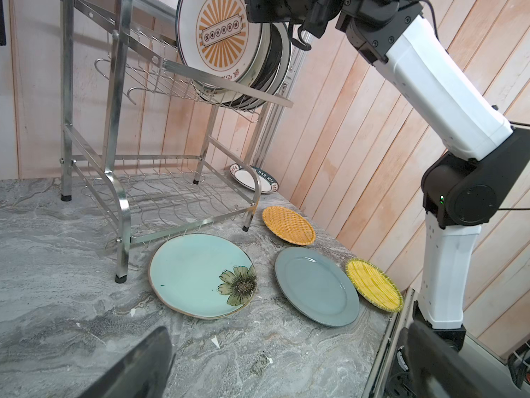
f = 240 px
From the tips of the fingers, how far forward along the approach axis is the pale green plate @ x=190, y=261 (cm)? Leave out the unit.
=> 30.1
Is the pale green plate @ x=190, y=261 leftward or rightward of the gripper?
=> left
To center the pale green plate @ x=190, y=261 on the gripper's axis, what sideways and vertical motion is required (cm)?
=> left: 19.2, then down: 22.3
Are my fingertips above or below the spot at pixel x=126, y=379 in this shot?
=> above
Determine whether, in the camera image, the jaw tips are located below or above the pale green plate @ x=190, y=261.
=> below
